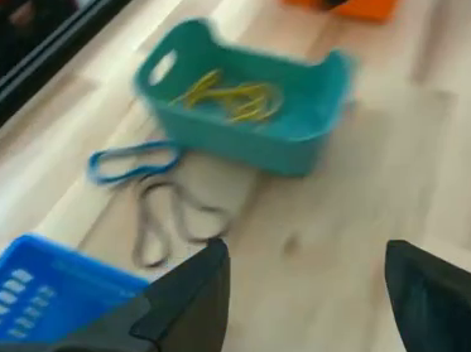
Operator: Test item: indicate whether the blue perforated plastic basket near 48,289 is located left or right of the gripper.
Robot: left
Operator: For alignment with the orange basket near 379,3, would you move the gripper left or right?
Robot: right
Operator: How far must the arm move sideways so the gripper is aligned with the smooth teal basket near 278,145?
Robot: left by 0.7 centimeters
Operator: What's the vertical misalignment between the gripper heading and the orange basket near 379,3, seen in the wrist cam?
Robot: up by 8.9 centimeters
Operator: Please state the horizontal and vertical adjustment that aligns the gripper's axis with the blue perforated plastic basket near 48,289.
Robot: left by 15.3 centimeters; down by 9.5 centimeters
